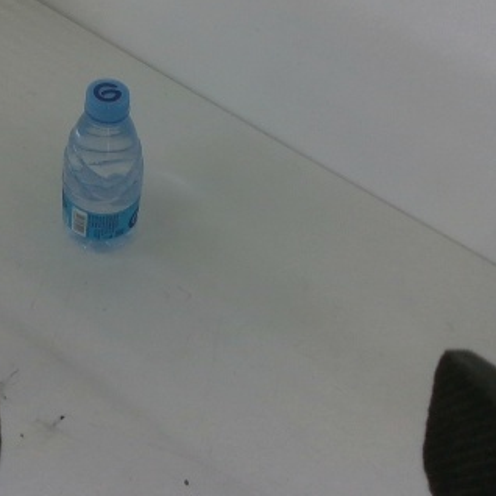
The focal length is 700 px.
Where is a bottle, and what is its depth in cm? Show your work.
Location: (103, 153)
Endpoints: (64, 164), (142, 164)
Size in the image = 142 - 64 = 78 px
Real size ~ 6.1 cm
Distance from the camera = focal length * real size / size in the image = 700 * 6.1 / 78 = 54.7 cm
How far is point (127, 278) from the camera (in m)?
0.61
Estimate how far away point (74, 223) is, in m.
0.59
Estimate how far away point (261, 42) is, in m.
0.67
